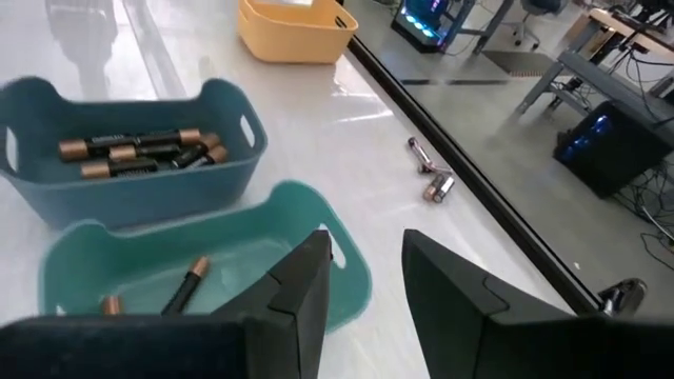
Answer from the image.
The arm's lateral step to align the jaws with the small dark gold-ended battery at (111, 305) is 0.141 m to the left.
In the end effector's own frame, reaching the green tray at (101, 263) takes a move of 0.144 m to the left, 0.052 m down and 0.070 m forward.
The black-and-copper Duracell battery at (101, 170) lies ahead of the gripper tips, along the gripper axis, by 0.141 m.
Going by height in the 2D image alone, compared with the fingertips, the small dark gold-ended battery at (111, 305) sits lower.
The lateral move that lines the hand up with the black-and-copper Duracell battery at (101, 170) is 0.182 m to the left.
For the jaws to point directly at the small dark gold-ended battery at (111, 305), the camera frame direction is down.
